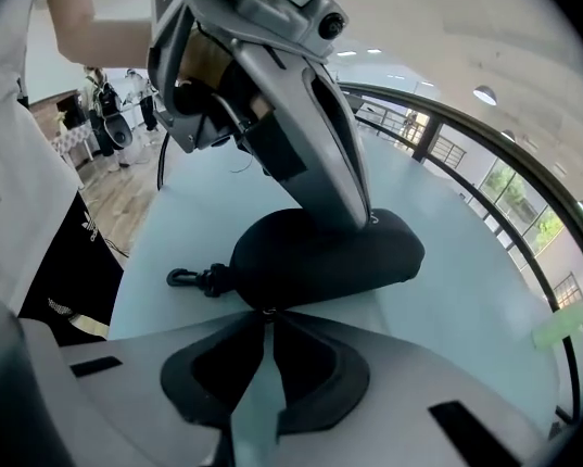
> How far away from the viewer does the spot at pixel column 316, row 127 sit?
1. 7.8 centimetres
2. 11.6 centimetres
1.
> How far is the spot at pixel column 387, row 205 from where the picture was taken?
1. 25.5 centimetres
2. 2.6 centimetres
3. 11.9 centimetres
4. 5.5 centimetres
1.
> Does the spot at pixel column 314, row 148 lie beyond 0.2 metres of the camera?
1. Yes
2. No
2.
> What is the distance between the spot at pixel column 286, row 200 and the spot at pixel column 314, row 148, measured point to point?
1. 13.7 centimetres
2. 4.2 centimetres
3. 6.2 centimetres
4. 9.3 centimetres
1.
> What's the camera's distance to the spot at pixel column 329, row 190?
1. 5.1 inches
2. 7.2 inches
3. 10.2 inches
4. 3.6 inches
4.
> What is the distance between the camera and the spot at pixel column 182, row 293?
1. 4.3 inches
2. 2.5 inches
1.
